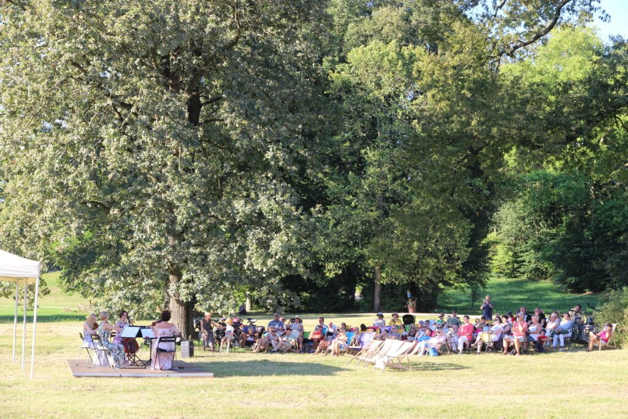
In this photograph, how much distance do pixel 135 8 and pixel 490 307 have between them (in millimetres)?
15682

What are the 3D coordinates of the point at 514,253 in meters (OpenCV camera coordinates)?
(15.31, 3.32, 55.69)

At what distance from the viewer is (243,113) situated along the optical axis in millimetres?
19469

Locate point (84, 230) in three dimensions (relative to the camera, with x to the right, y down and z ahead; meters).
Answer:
(-5.93, 0.54, 18.92)

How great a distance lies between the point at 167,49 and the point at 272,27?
381 centimetres

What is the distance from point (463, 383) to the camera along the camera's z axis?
47.0 feet

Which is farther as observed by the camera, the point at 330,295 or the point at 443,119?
the point at 330,295

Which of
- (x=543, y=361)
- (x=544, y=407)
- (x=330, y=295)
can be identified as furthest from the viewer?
(x=330, y=295)

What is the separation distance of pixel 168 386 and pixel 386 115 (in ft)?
96.3

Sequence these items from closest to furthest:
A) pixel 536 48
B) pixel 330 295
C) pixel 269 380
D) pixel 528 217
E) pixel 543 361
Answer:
pixel 269 380, pixel 543 361, pixel 536 48, pixel 330 295, pixel 528 217

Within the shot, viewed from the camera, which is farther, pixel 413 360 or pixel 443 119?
pixel 443 119

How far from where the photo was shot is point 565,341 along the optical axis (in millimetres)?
21328

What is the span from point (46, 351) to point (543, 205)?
37116 mm

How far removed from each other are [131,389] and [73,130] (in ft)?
28.5

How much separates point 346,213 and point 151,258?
19.7m

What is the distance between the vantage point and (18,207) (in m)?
19.5

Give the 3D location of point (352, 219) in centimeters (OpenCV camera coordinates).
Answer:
(198, 54, 3778)

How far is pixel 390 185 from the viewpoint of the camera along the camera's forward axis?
3844 cm

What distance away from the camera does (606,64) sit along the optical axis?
72.8 ft

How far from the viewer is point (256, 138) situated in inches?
754

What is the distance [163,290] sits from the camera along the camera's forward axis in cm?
1983

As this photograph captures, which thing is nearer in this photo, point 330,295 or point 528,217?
point 330,295

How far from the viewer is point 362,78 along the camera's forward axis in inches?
1599
